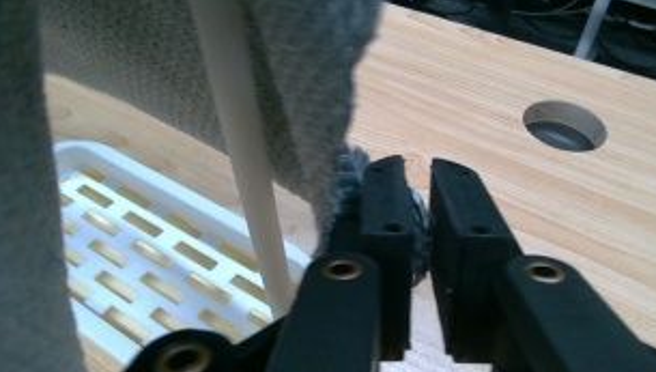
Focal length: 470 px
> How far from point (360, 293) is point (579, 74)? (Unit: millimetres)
310 millimetres.
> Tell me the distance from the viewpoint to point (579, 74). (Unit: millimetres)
306 millimetres.
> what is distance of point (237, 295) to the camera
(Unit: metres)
0.19 metres.
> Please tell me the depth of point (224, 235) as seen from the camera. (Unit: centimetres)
20 centimetres.
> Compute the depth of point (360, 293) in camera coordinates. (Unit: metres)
0.06 metres.
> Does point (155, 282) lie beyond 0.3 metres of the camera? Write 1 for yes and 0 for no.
0
